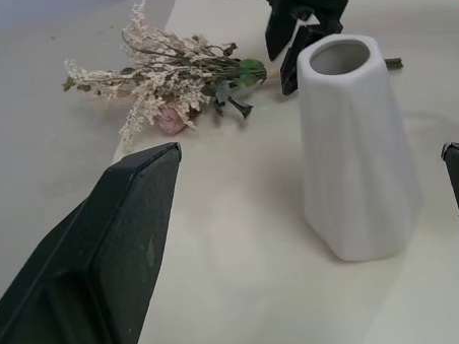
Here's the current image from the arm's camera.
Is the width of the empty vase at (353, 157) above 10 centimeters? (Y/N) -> N
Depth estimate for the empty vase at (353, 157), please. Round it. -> The picture puts the empty vase at (353, 157) at a depth of 23 centimeters.
